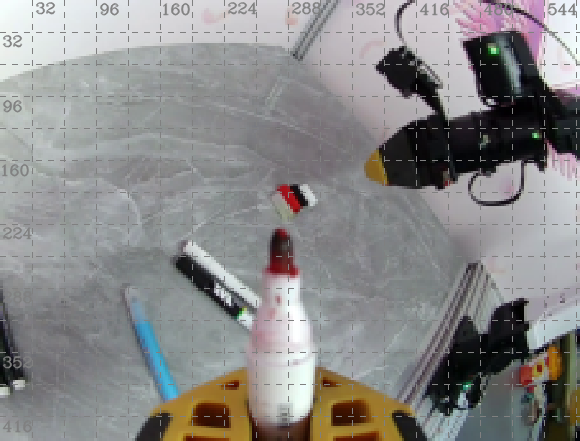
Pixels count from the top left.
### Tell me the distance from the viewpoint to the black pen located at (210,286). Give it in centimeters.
28.8

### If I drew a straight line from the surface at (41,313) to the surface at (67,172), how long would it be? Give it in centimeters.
16.6

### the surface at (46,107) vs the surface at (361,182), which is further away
surface at (361,182)

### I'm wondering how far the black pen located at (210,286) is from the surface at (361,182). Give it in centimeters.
34.3

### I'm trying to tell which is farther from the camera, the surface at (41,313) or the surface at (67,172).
surface at (67,172)

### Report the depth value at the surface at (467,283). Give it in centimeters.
53.6

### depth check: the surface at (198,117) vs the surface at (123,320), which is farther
surface at (198,117)

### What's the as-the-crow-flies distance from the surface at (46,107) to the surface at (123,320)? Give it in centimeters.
32.6

